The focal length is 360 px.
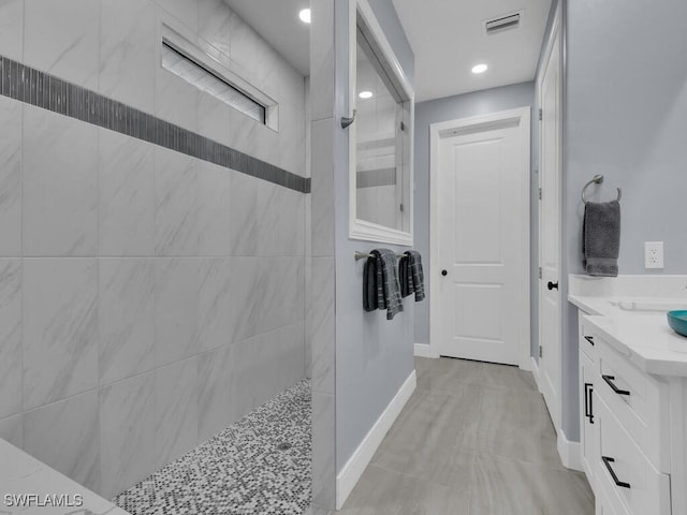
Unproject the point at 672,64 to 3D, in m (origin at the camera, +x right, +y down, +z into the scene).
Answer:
(1.53, -0.90, 1.66)

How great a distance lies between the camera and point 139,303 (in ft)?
5.49

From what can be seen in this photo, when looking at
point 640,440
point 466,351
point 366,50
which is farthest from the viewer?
point 466,351

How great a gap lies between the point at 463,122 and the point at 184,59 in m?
2.56

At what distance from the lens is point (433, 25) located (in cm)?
255

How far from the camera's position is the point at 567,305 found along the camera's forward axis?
184cm

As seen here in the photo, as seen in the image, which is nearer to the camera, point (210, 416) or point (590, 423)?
point (590, 423)

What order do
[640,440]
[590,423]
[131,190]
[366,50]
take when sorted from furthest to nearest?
1. [366,50]
2. [131,190]
3. [590,423]
4. [640,440]

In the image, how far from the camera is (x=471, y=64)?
3031 millimetres

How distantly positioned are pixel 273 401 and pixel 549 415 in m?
1.86

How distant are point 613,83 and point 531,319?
2113 millimetres

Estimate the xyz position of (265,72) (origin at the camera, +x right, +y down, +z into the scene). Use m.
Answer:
(-0.58, -1.37, 2.64)

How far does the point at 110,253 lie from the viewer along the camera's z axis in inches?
61.1

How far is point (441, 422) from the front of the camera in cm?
224

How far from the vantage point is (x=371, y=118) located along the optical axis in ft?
6.72

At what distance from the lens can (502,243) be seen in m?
3.39

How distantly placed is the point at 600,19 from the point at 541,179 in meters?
1.17

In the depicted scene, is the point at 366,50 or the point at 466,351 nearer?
the point at 366,50

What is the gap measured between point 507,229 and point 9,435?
3.54 metres

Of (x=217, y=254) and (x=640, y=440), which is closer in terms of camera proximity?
(x=640, y=440)

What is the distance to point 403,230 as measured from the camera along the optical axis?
2572 mm

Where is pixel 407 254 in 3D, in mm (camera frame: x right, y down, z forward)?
(428, -18, 2396)

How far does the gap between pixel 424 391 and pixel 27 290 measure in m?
2.46
